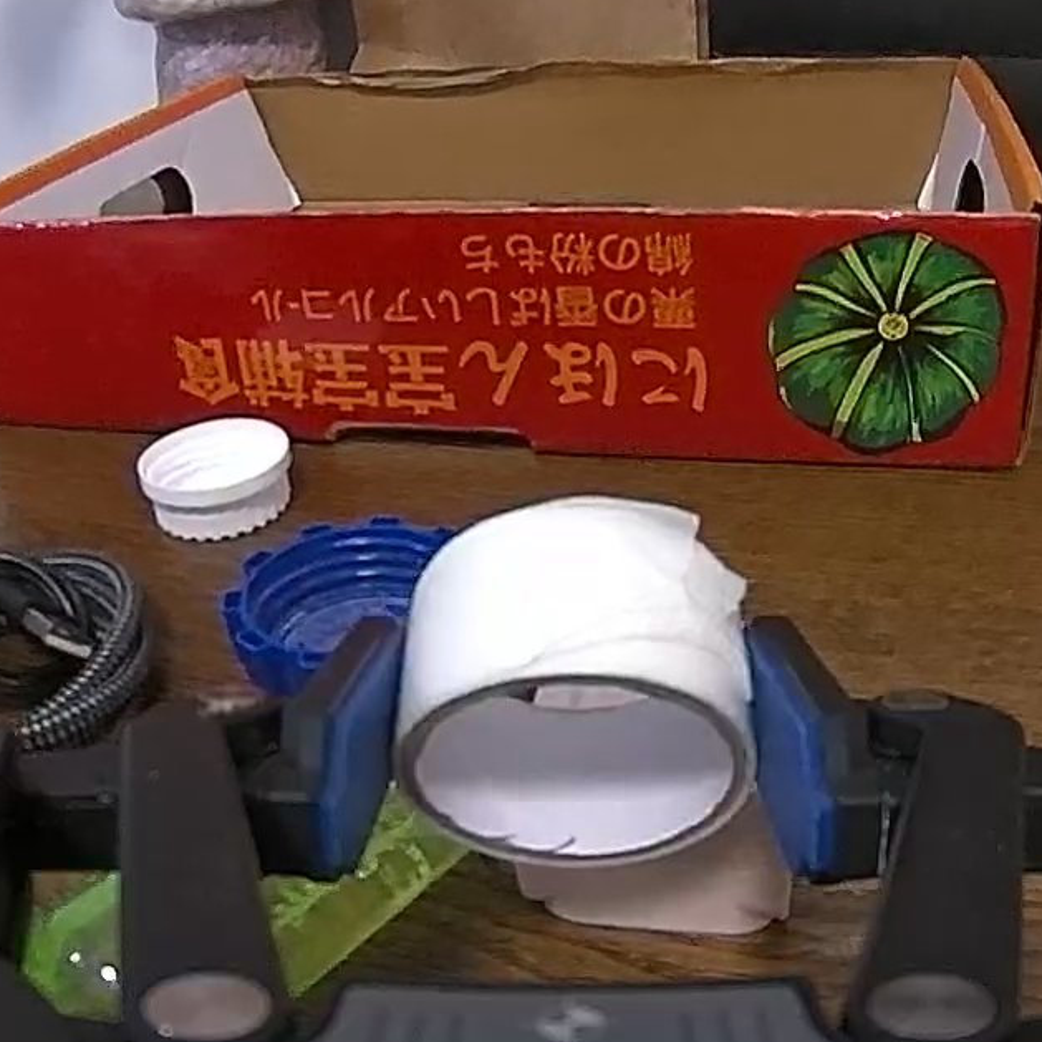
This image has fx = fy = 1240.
1. In a frame centered on the small white cap at <217, 477> with image x pointing right, is the x coordinate of the white tape roll positive or negative?
positive
2. From the camera's spot, on which side of the small white cap at <217, 477> should I tell someone to look for the white tape roll, left or right?
right
3. Is the sign of range_to(the white tape roll) minus range_to(the small white cap at <217, 477>) positive or negative?
negative
4. If this photo were converted to a disparity image with closer points shown lighter, which would be lighter, the small white cap at <217, 477> or the white tape roll?
the white tape roll
